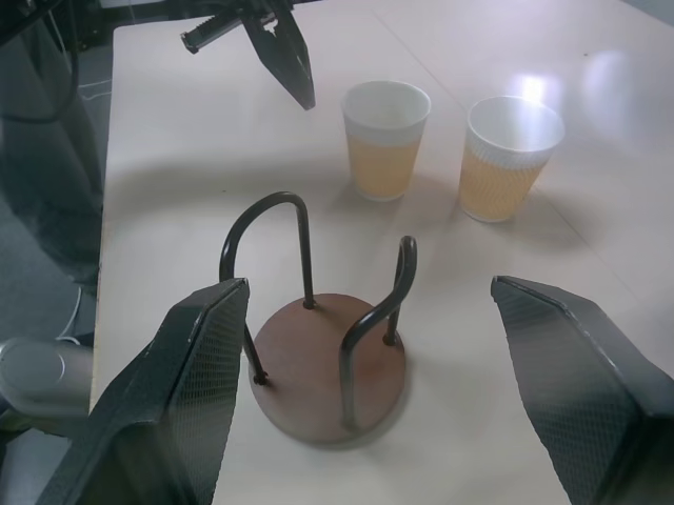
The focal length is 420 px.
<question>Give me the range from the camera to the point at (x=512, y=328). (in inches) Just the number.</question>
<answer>3.7</answer>
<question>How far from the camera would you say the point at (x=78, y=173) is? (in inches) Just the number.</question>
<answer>33.9</answer>
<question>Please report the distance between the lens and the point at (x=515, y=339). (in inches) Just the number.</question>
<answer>3.6</answer>
